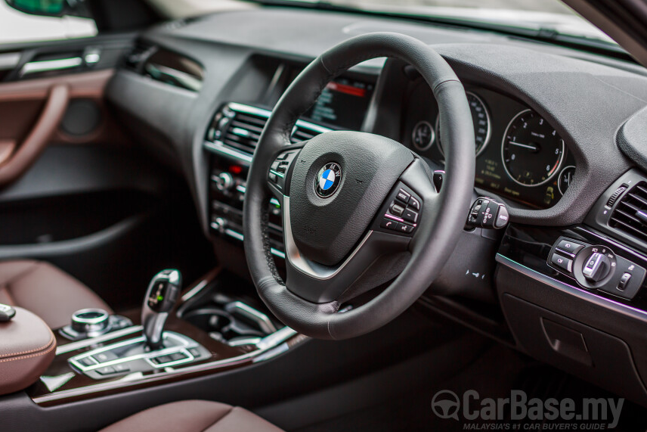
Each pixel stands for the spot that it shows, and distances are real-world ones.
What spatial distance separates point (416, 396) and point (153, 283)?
748 millimetres

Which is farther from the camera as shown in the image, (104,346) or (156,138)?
(156,138)

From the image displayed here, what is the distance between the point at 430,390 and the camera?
184 cm

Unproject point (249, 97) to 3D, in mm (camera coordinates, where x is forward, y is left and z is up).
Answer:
(1965, 211, 337)

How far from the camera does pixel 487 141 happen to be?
4.41 feet

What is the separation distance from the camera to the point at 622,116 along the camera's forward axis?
119 centimetres

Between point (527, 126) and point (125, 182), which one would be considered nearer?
point (527, 126)

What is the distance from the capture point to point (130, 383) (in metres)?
1.42

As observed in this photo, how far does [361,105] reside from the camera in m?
1.60

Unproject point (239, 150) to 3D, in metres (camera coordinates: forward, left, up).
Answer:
(1.81, 0.22, 0.17)

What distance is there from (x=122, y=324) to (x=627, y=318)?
3.70ft

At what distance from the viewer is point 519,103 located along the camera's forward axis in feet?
4.16

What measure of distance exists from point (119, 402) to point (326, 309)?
0.55 meters

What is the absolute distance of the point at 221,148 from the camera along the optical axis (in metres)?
1.86

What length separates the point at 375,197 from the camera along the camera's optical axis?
3.47ft

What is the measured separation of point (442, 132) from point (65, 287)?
1.24m

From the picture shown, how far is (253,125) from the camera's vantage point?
5.93ft

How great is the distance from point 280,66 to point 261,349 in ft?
2.58

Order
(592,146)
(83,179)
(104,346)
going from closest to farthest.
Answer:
1. (592,146)
2. (104,346)
3. (83,179)

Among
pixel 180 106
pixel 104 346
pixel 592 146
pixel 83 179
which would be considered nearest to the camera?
pixel 592 146

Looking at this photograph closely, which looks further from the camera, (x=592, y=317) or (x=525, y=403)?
(x=525, y=403)

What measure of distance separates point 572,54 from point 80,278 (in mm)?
1719

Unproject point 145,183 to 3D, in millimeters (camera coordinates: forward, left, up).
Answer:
(2581, 665, 122)
